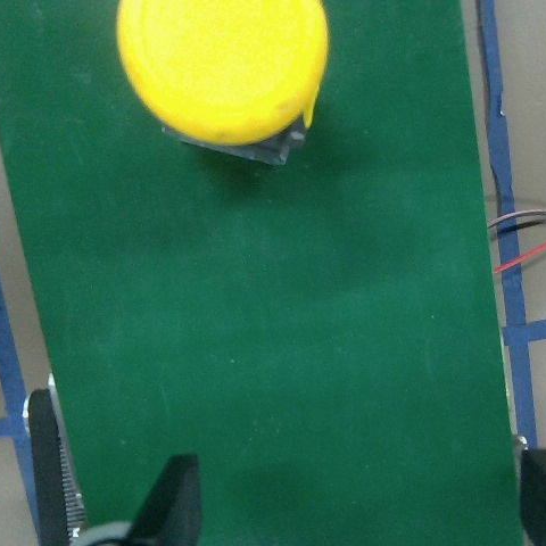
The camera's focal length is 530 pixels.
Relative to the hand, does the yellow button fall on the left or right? left
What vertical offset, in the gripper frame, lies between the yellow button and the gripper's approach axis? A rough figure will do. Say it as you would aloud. up: ten centimetres
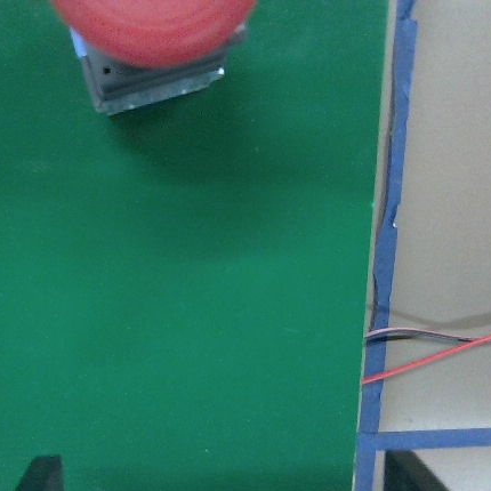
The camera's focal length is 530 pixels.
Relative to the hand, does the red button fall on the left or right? left
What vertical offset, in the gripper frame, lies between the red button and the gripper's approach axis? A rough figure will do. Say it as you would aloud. up: eleven centimetres
